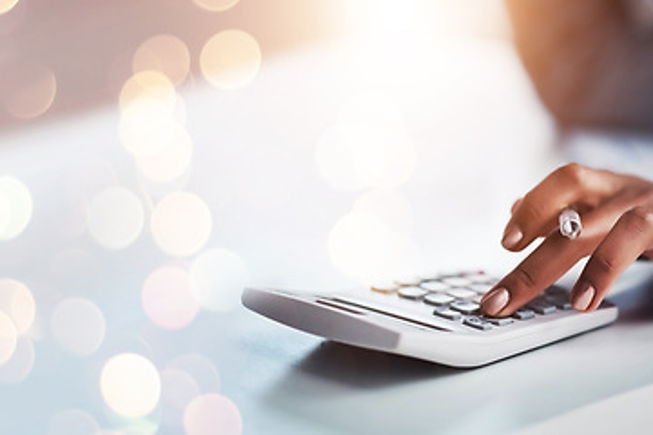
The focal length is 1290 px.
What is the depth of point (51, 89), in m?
0.856
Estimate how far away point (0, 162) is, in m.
0.839
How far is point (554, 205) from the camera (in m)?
0.665
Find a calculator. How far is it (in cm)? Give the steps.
Location: (430, 318)
Edge pixels: (242, 299), (612, 321)
Size in pixels = √((612 - 242)² + (321 - 299)²) = 371 px
True size ≈ 17.0 cm
Depth = focal length × true size / size in pixels = 1290 × 17.0 / 371 = 59.1 cm
